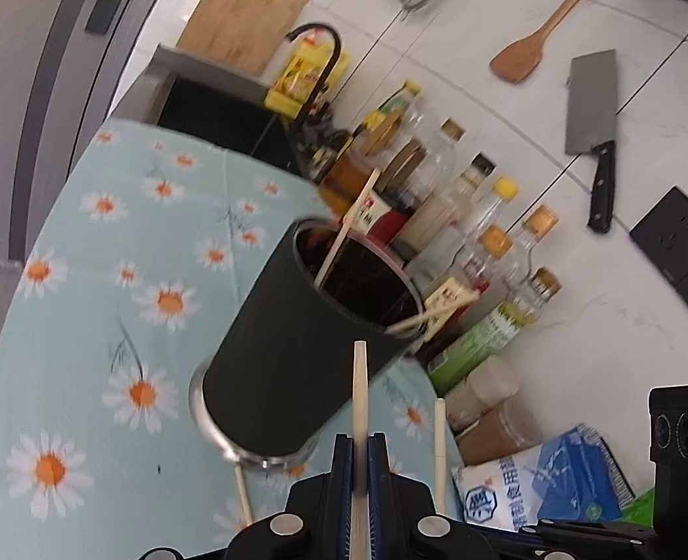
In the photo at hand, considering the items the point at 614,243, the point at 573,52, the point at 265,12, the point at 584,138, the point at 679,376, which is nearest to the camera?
the point at 679,376

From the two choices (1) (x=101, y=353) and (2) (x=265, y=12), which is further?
(2) (x=265, y=12)

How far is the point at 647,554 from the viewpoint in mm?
103

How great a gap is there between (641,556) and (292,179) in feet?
2.42

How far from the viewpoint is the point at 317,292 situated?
0.697 ft

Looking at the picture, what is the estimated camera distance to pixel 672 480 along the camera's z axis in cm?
12.9

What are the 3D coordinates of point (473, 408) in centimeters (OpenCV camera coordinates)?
(15.0, 14.5, 43.4)

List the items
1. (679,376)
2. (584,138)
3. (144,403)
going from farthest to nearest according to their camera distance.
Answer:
1. (584,138)
2. (679,376)
3. (144,403)

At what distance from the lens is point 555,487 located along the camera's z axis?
1.093 feet

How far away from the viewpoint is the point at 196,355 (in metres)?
0.34

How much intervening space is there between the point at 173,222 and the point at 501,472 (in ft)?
1.52

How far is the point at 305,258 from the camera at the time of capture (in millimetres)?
291

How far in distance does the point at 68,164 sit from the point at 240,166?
790 millimetres

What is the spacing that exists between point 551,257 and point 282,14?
919 mm

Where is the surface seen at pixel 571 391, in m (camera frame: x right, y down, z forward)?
(0.265, 0.121, 0.406)

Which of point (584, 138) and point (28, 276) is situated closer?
point (28, 276)

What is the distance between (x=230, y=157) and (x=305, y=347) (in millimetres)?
546

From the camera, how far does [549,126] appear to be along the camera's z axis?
52.1 centimetres

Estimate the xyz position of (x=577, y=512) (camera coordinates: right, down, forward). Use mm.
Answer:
(229, 218, 299)

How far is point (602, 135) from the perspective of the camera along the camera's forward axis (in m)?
0.43

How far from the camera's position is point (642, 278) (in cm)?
36.8

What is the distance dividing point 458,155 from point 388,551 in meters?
0.68

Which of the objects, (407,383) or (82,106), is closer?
(407,383)
